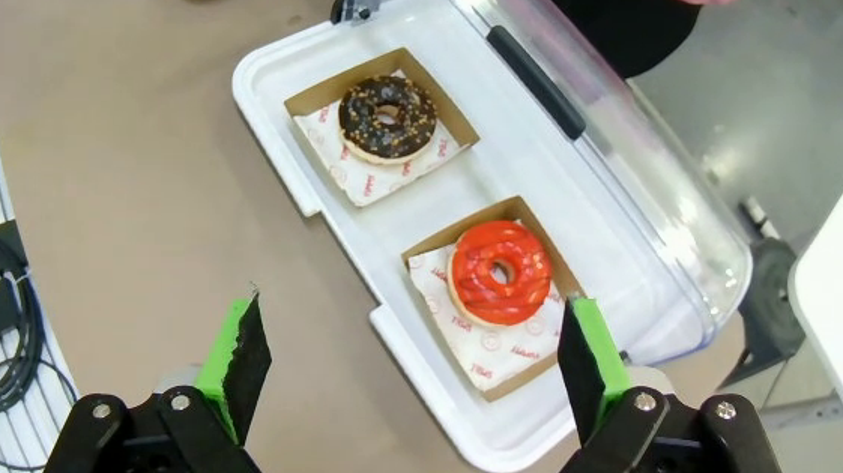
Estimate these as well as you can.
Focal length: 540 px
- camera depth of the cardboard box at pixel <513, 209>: 19.2 in
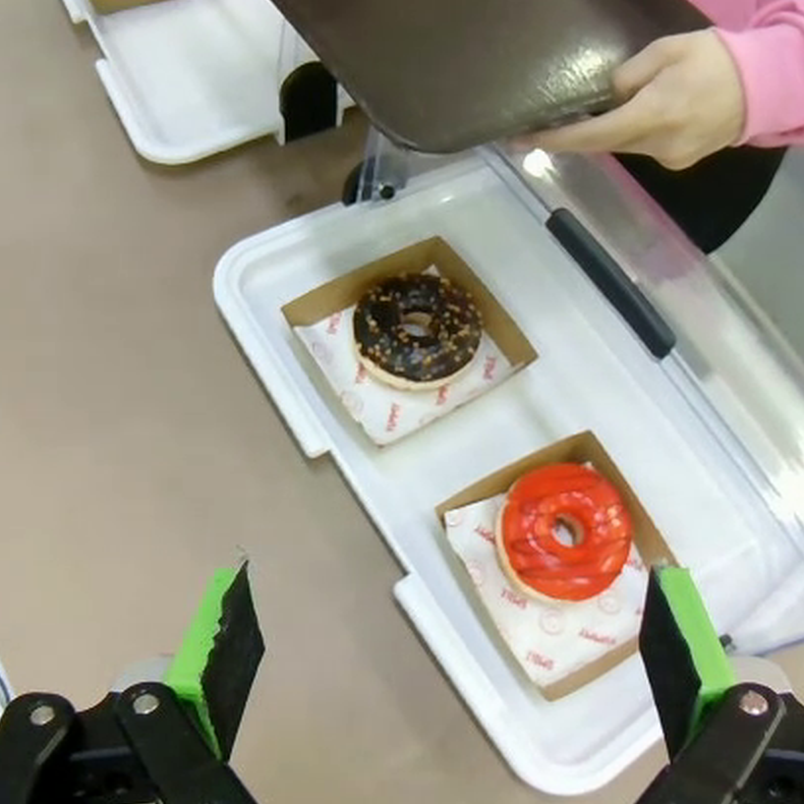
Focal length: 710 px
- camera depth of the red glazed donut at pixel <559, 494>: 18.0 in
